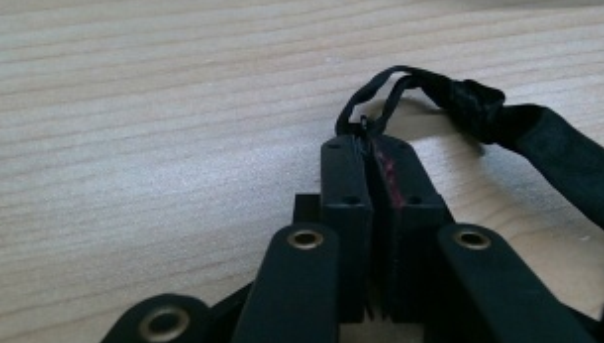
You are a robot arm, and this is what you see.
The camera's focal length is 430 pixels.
Which of pixel <470, 34> and pixel <424, 294> is at the greater distance from the camera? Answer: pixel <470, 34>
What's the z-distance of pixel <420, 252> from the camera in mm? Number only. Answer: 77
Report the depth value at pixel <157, 100>. In mm, please. Number only. Answer: 124
